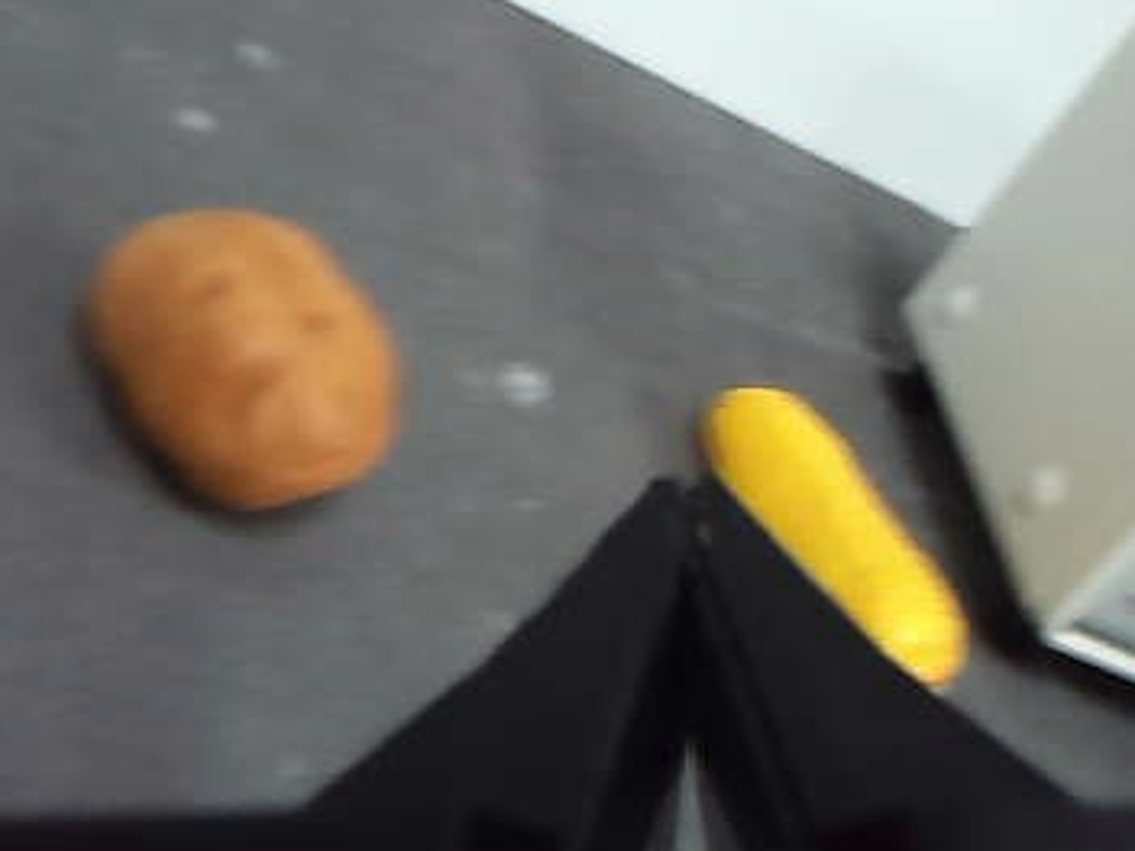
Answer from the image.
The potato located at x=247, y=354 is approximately 0.06 m in width.
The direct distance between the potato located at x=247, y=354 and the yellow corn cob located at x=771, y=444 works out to 0.20 m.
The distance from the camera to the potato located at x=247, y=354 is 0.35 m.
